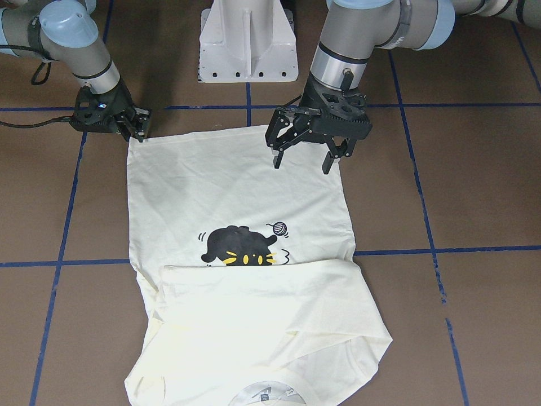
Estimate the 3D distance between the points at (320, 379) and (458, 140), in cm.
67.1
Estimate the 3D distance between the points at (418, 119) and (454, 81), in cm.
17.6
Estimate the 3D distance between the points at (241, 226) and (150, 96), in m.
0.436
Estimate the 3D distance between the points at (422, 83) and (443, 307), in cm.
60.1
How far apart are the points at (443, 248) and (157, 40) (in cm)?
92.2
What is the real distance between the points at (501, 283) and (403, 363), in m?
0.286
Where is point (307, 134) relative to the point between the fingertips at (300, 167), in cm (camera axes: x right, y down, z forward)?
0.7, -4.6, -7.2
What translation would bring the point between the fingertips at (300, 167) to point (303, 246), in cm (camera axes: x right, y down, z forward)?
1.5, 15.5, 15.4
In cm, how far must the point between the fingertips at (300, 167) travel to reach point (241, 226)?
23.3
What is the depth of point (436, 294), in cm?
81.6
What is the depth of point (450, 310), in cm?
80.7
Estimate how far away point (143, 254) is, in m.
0.819
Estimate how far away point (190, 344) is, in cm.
75.1
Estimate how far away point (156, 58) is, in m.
1.054
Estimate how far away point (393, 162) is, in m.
0.957
